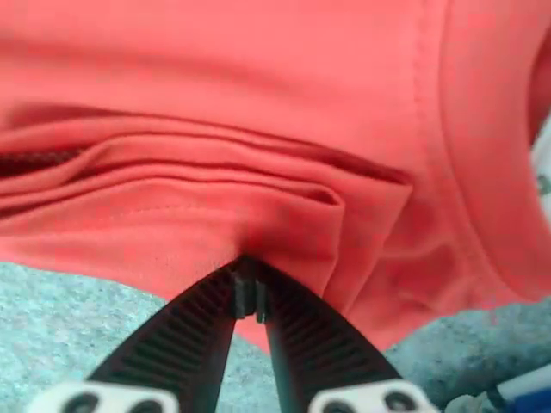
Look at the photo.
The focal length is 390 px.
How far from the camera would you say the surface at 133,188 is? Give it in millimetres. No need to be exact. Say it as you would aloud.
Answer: one hundred sixteen millimetres
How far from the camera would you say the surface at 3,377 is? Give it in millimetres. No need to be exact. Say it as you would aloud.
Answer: one hundred seventy-seven millimetres
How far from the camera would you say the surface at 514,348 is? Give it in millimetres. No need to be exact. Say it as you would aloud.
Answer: one hundred thirty-two millimetres
